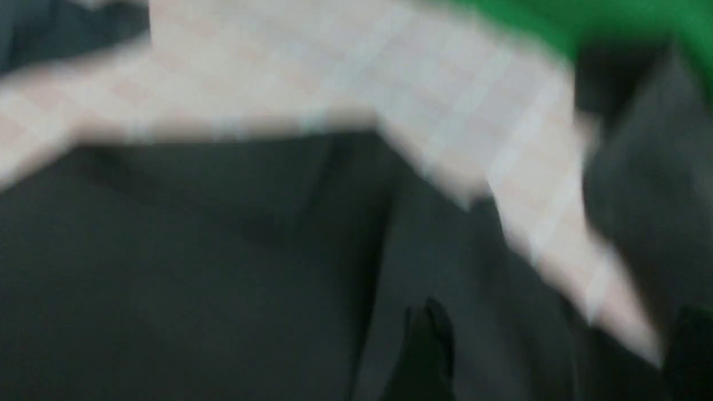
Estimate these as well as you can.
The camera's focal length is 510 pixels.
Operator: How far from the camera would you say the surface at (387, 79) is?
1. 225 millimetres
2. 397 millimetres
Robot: 2. 397 millimetres
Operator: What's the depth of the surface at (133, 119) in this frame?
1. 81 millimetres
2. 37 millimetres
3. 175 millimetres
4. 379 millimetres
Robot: 4. 379 millimetres
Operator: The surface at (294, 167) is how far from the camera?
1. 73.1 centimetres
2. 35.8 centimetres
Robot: 2. 35.8 centimetres
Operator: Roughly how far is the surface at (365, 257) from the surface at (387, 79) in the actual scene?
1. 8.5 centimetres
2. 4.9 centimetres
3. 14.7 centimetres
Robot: 3. 14.7 centimetres
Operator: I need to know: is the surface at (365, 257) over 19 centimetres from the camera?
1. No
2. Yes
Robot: 2. Yes
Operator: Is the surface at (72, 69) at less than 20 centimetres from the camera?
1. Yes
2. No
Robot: 2. No
